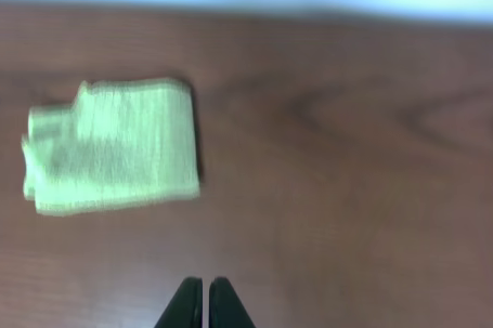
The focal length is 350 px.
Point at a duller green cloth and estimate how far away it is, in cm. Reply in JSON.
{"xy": [109, 146], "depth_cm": 32.4}
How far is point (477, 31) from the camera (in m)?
0.37
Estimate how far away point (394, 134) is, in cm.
35.2
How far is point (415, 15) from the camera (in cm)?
37.3
